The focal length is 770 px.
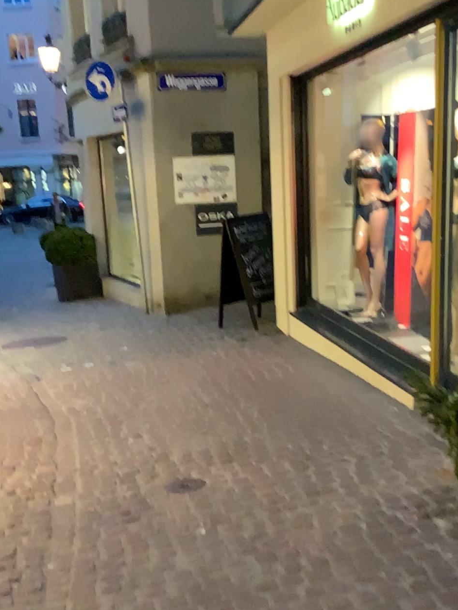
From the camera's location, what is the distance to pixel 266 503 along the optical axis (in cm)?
344

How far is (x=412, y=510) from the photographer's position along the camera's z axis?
322 centimetres

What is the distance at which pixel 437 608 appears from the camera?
2.42 metres

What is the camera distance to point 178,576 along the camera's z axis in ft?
9.24

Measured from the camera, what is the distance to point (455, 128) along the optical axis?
4251 mm

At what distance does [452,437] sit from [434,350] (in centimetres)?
154

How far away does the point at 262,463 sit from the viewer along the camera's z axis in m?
3.99

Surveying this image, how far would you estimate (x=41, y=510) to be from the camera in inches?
140

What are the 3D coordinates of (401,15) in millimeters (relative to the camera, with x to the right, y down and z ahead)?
(1002, -1678, 4497)

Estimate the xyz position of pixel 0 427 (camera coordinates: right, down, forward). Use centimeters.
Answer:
(-146, 78, 497)

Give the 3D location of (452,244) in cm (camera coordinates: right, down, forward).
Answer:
(127, -34, 435)

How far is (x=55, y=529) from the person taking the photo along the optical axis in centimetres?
334

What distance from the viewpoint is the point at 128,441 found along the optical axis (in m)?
4.56
